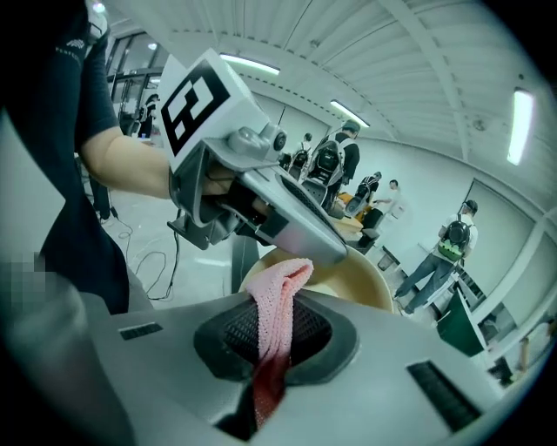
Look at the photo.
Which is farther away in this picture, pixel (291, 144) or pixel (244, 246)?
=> That would be pixel (291, 144).
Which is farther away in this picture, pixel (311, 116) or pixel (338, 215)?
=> That would be pixel (311, 116).
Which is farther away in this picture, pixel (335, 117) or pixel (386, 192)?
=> That would be pixel (335, 117).
